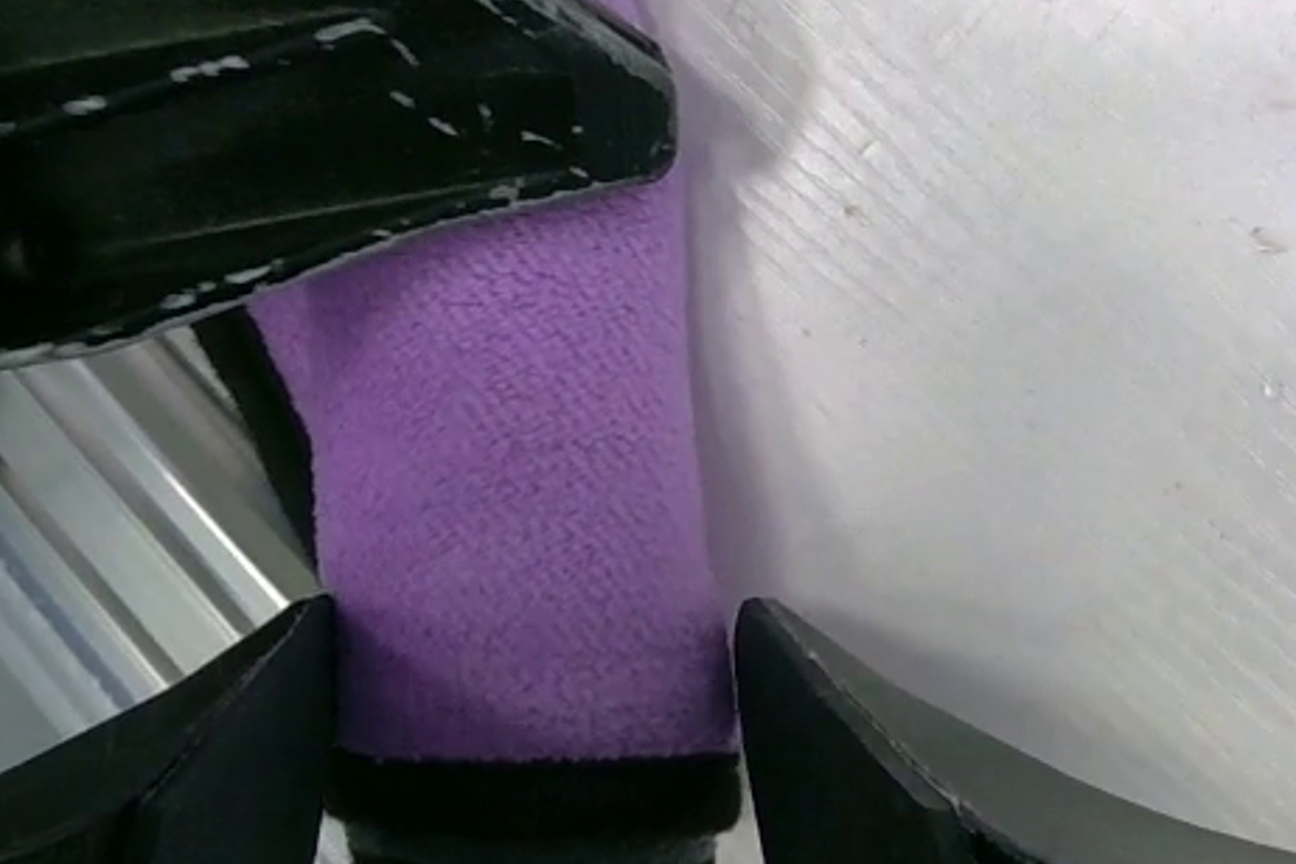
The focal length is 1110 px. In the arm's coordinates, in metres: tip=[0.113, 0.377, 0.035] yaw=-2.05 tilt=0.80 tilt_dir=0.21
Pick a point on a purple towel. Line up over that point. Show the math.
Purple towel: at (534, 795)
Where the gripper would land: (536, 624)
Gap right in the picture: about 0.010 m
Gap up in the picture: about -0.015 m
Picture right, in the arm's axes = (cos(yaw), sin(yaw)) = (cos(-2.05), sin(-2.05)) = (-0.461, -0.887)
Picture up, in the arm's axes = (-sin(yaw), cos(yaw)) = (0.887, -0.461)
Move = gap right * picture right + gap up * picture up = 0.010 * (-0.461, -0.887) + (-0.015) * (0.887, -0.461) = (-0.018, -0.002) m
New position = tip + move = (0.113, 0.377) + (-0.018, -0.002) = (0.095, 0.375) m
Length of the move = sqrt((-0.018)^2 + (-0.002)^2) = 0.018 m
Lined up before moving (within 0.02 m)? 0.018 < 0.02, so yes
